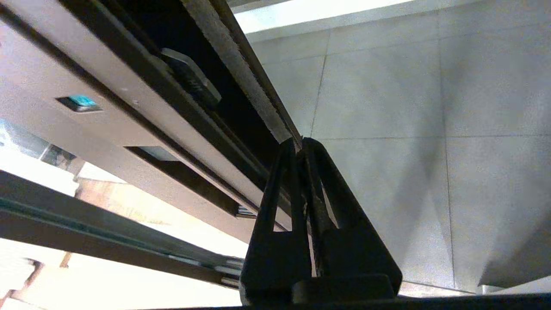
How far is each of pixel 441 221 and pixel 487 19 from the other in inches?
44.43

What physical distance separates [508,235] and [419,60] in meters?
0.947

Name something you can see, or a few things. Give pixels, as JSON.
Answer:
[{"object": "fuzzy sealing strip", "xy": [232, 60]}, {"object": "slim dark recessed handle", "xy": [181, 176]}]

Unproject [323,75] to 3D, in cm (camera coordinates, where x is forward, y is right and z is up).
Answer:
(170.8, 29.6, 50.9)

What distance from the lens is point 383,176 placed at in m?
1.264

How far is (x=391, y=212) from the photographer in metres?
1.176

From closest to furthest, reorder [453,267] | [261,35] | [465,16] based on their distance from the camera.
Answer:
[453,267], [465,16], [261,35]

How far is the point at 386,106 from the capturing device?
1.428 m

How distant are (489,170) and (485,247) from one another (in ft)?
1.015

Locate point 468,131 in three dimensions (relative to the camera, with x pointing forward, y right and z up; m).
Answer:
(1.201, 0.846, 0.112)

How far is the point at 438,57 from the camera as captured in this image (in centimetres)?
143.6

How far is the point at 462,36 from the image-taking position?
143.6 centimetres

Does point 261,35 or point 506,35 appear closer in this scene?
point 506,35

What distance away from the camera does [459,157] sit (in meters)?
1.169

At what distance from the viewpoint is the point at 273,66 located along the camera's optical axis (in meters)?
1.931

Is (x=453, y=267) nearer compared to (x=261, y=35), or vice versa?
(x=453, y=267)

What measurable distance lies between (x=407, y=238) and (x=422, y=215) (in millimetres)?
112

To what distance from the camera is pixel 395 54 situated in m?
1.560
